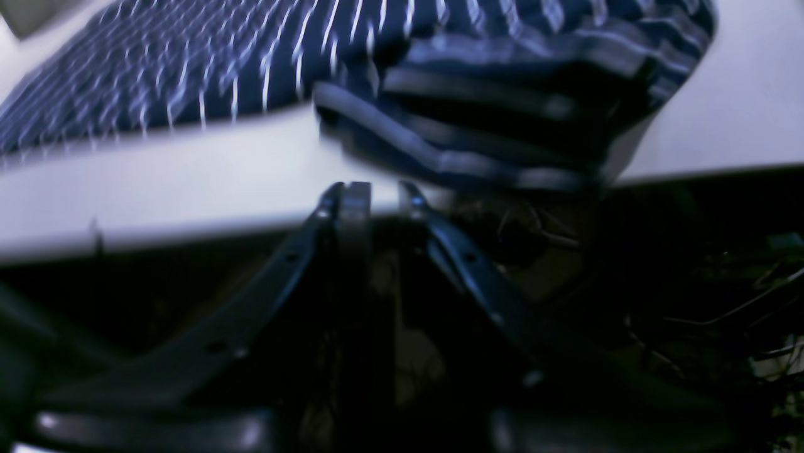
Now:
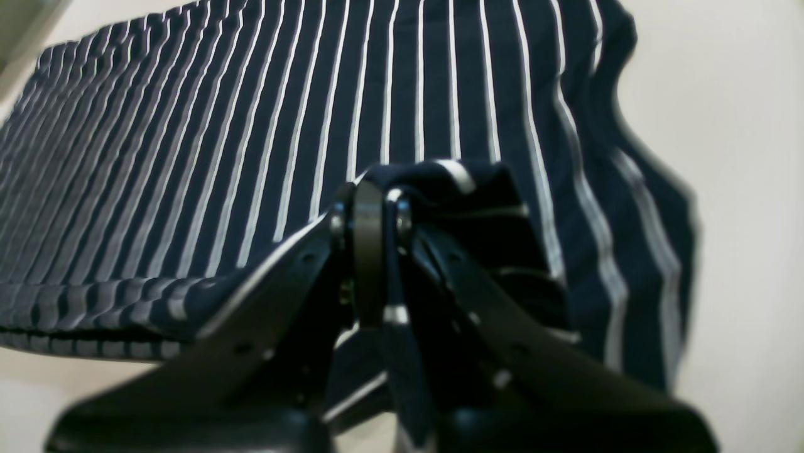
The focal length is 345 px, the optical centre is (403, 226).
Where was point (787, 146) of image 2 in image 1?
out of view
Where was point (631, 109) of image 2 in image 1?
out of view
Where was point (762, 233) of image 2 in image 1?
out of view
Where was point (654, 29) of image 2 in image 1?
out of view
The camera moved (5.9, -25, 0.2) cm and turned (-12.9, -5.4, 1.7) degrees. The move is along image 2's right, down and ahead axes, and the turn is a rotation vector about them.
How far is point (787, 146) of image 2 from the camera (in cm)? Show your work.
In image 1: out of view, so can't triangulate
Depth by eye ≈ 20.4 cm
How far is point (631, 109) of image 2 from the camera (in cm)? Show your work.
In image 1: out of view, so can't triangulate
Depth by eye ≈ 23.7 cm
